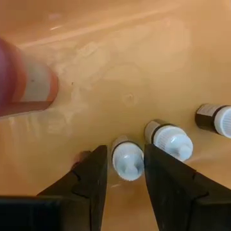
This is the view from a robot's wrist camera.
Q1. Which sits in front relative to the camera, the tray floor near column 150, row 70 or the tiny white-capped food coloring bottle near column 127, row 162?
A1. the tiny white-capped food coloring bottle

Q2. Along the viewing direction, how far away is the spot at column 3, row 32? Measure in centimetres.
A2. approx. 11.7 centimetres

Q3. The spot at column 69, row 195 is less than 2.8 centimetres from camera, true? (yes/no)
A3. no

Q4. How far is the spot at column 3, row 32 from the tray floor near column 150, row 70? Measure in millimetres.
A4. approx. 93 millimetres

